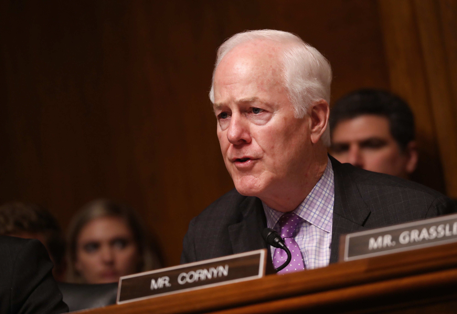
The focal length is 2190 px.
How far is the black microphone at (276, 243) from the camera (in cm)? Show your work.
Edges: (266, 227), (282, 268)
Real size parallel to the image plane ≈ 5.9 cm
Size in pixels = sqrt((282 - 266)^2 + (268 - 227)^2) = 44 px
Distance = focal length * real size / size in pixels = 2190 * 5.9 / 44 = 293.7 cm
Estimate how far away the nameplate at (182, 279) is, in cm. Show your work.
Edges: (117, 289), (266, 262)
Real size parallel to the image plane ≈ 19.3 cm
Size in pixels = sqrt((266 - 117)^2 + (289 - 262)^2) = 151 px
Distance = focal length * real size / size in pixels = 2190 * 19.3 / 151 = 279.9 cm
